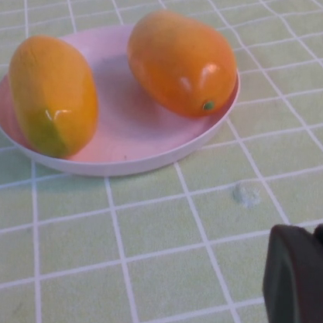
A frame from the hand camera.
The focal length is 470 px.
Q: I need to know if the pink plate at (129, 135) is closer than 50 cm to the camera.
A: Yes.
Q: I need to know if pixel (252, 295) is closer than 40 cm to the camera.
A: Yes.
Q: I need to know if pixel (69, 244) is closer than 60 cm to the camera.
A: Yes.
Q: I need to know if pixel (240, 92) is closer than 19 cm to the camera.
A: No.
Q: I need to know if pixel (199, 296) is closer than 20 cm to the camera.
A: No.
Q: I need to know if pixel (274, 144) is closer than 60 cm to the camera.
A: Yes.
